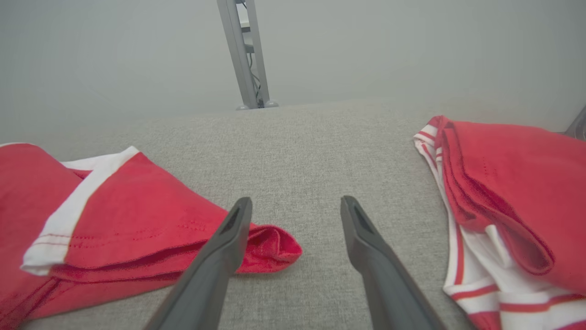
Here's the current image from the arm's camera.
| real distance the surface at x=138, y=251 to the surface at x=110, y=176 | 0.07 m |
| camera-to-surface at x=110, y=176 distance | 0.15 m |
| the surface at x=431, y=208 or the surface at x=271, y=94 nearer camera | the surface at x=431, y=208 |
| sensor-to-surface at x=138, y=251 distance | 0.11 m |
